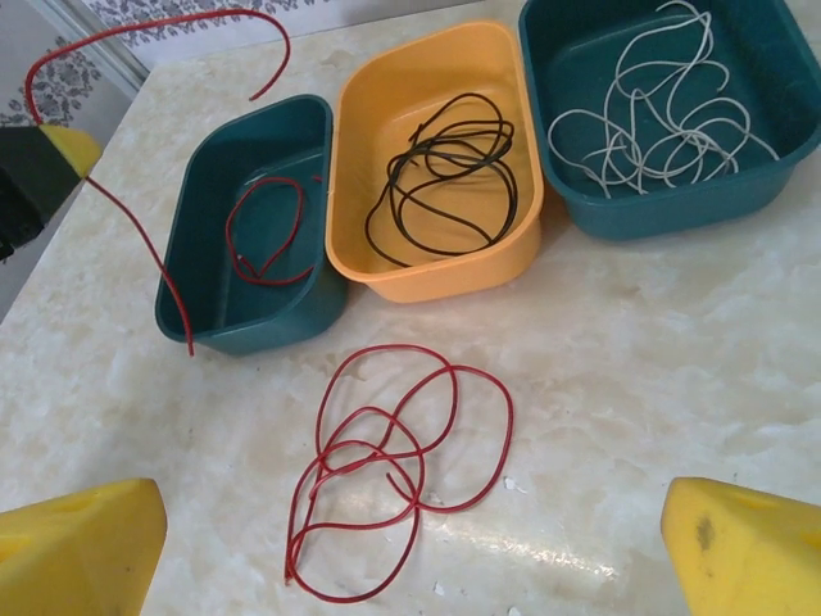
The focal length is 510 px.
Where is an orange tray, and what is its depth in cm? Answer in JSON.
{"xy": [400, 89], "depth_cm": 48.2}
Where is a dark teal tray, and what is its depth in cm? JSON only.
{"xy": [284, 137], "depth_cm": 51.7}
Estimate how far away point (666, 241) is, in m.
0.352
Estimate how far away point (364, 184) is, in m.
0.456
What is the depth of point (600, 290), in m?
0.355
